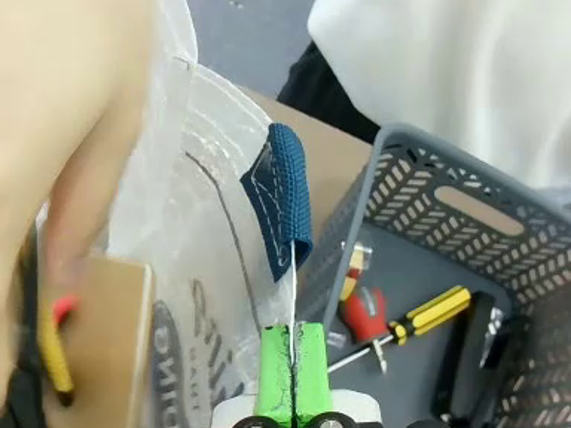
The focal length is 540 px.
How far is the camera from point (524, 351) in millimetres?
513

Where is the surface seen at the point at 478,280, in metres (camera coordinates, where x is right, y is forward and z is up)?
(0.203, 0.541, -0.068)

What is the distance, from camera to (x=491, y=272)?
1.767 feet

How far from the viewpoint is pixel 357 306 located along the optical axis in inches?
18.12

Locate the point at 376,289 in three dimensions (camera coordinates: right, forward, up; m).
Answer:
(0.085, 0.490, -0.068)

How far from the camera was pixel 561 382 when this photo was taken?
455 millimetres

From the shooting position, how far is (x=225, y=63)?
68.82 inches

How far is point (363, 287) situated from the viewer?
48.5 centimetres

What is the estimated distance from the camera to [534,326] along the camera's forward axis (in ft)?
1.705

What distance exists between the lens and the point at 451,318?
50.5 centimetres

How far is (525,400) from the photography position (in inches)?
18.81
